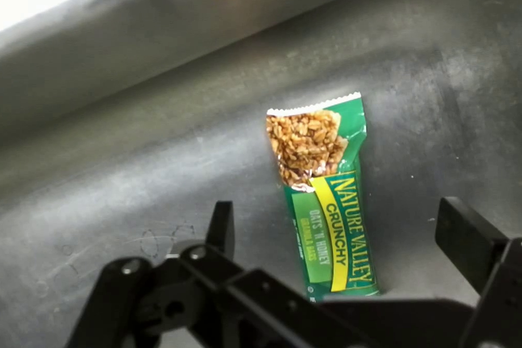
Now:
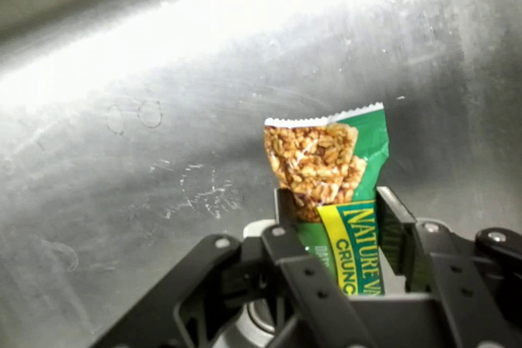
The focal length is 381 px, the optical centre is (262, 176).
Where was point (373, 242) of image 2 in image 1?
moved
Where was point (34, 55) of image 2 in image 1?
[74, 186]
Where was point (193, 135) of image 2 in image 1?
hidden
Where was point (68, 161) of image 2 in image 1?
hidden
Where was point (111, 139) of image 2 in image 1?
hidden
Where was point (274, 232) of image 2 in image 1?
on the gripper
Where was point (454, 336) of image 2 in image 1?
on the gripper
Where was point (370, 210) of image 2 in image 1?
moved
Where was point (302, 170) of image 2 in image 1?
moved
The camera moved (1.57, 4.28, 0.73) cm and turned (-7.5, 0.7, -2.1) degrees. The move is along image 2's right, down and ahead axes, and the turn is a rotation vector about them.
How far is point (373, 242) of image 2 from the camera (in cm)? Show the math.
Match in image 1: it moved, so can't triangulate
Estimated depth ≈ 16.1 cm
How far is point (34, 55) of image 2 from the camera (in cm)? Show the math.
Match in image 1: (74, 186)
Lens distortion: small
Without the rotation = (74, 186) rotated by (7.5, -0.7, 2.1) degrees = (68, 129)
Parallax in y = 129 − 55 = 74 px
Pixels from centre = 129 − 176 = -47 px
Depth = (focal length × move down − pixels from centre × move ahead) ÷ parallax = (381 × 4.28 − (-47) × 0.73) ÷ 74 = (1630.68 − (-34.31)) ÷ 74 = 1664.99 ÷ 74 = 22.5 cm
